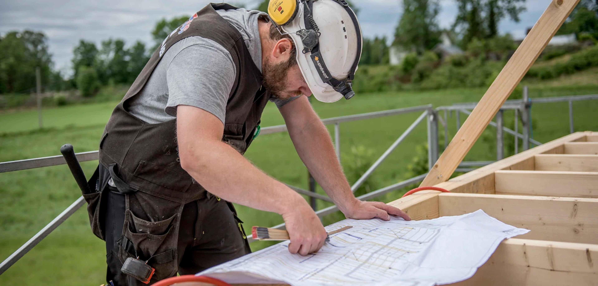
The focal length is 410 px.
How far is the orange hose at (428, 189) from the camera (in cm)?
192.7
